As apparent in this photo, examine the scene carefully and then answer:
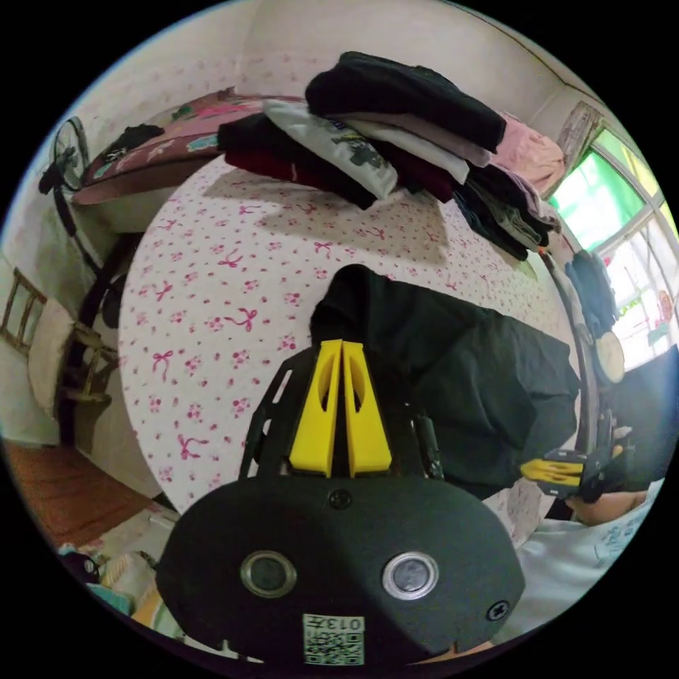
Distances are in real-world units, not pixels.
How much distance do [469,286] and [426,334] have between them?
0.601ft

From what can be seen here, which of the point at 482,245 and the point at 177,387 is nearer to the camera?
the point at 177,387

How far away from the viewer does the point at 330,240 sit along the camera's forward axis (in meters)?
0.28

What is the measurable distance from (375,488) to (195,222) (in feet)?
1.26

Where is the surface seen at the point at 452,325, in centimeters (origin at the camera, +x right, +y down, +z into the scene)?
(17.0, -2.8, 28.0)

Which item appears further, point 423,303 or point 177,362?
point 423,303

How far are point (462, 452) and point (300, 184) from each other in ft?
1.69

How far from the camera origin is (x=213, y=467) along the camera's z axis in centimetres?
15.1

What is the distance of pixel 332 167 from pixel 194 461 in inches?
16.91

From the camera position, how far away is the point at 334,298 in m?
0.22

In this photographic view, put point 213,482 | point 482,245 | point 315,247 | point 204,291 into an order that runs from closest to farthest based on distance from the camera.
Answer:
point 213,482 → point 204,291 → point 315,247 → point 482,245

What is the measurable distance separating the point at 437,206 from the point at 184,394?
0.64 m

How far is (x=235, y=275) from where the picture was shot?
0.22 meters

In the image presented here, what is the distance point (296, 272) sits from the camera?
242mm

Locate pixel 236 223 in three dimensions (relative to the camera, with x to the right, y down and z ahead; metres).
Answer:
(-0.161, -0.182, 0.245)

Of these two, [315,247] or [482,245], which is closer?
[315,247]

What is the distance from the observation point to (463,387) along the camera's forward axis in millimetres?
249

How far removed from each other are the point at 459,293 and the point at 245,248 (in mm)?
356

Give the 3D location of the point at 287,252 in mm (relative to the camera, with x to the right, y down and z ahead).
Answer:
(-75, -125, 250)

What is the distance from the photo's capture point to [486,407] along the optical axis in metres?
0.25

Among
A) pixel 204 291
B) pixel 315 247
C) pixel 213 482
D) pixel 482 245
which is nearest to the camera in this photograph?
pixel 213 482

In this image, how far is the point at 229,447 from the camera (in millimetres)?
163

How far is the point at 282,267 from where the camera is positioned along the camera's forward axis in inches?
9.46
